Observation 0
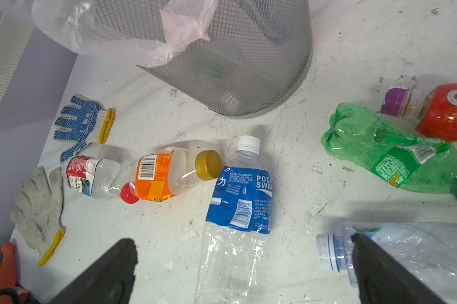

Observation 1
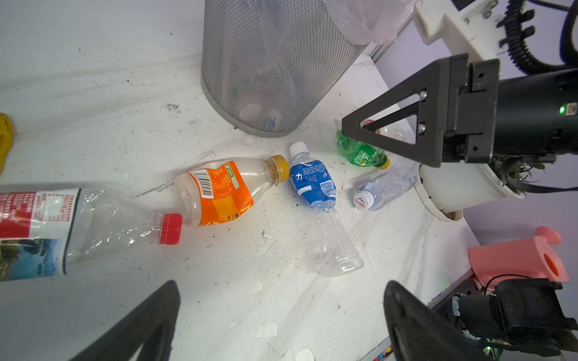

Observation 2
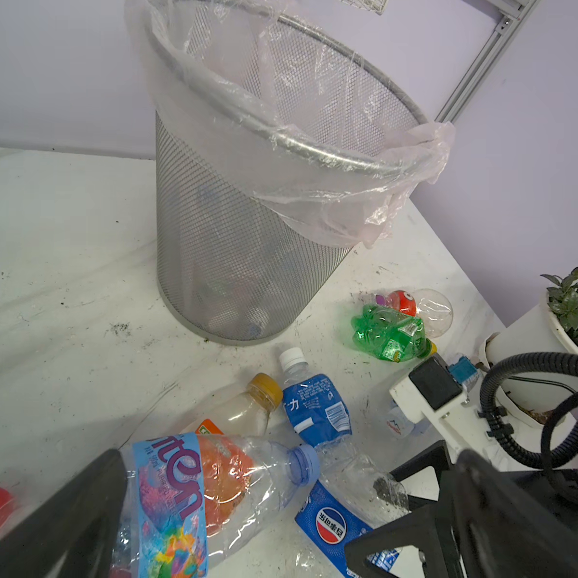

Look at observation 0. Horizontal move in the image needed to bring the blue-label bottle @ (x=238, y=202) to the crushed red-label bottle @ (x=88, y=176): left.
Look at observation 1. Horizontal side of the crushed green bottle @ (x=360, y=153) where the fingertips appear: left
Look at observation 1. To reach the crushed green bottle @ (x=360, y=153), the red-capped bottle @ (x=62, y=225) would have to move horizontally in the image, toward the right.
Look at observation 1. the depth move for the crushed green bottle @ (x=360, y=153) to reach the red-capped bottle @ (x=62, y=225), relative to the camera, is closer
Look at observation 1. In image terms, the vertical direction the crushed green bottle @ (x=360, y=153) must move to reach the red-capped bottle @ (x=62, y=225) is down.
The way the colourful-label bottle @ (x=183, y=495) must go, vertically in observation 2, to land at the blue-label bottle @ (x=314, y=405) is up.
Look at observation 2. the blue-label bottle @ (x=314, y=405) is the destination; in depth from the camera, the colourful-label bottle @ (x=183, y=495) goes farther
